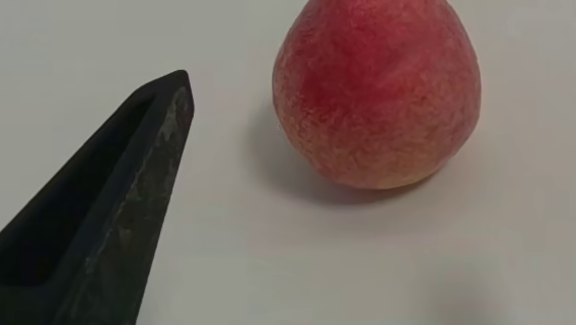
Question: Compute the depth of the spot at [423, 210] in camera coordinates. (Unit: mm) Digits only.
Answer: 230

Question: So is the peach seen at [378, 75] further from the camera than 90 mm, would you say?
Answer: Yes.

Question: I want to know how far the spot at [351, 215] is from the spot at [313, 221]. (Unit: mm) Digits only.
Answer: 14

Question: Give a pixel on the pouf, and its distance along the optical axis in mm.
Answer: Not visible.

